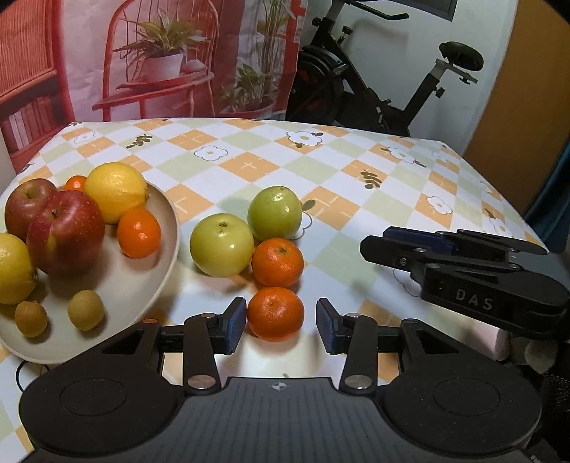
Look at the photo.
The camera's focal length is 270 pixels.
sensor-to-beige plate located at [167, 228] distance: 7 in.
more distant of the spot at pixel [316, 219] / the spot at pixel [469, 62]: The spot at pixel [469, 62].
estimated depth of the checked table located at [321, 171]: 12 in.
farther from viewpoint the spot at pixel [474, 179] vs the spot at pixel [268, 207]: The spot at pixel [474, 179].
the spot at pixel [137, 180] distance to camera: 7 in.
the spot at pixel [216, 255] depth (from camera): 6 in.
